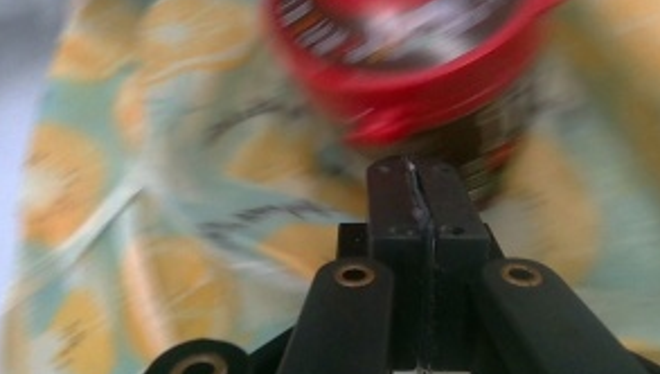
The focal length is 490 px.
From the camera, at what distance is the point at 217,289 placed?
0.152 meters

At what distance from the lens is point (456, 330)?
75 mm

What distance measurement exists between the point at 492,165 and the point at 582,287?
3.5 centimetres

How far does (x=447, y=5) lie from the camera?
0.095 m

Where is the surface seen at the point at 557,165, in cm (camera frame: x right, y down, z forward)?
(5.7, -0.5, 11.8)

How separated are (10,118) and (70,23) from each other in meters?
0.088

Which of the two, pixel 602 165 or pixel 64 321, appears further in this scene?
pixel 64 321

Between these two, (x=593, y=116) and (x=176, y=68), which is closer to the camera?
(x=593, y=116)

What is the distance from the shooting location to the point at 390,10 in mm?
98

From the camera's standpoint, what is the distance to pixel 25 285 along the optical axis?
0.517 ft

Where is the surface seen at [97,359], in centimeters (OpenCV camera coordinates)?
(-6.9, 5.2, 15.4)

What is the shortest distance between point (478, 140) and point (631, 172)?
4.4 cm

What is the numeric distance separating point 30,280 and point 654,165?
0.590 feet

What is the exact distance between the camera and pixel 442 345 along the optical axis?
0.247ft

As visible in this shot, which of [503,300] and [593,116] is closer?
[503,300]

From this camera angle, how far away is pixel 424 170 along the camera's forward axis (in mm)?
97

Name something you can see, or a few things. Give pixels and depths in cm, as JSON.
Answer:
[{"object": "jar", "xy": [413, 5], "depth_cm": 9.7}]

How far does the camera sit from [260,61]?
16.2 centimetres
